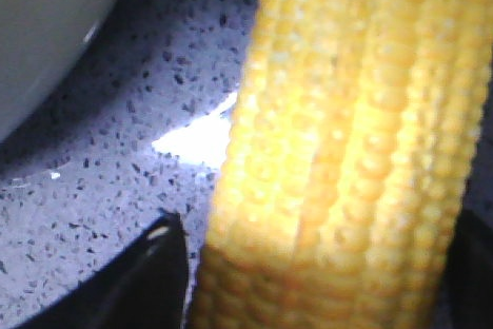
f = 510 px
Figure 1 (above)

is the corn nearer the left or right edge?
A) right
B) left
A
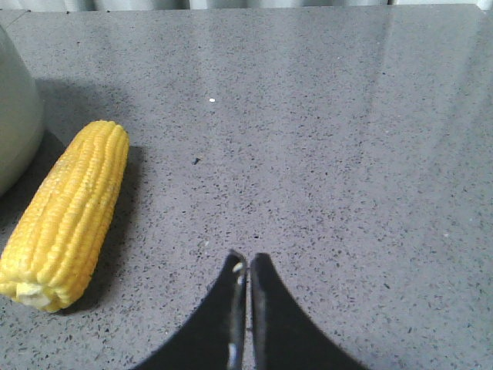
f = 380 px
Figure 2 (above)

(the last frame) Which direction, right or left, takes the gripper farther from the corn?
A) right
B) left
A
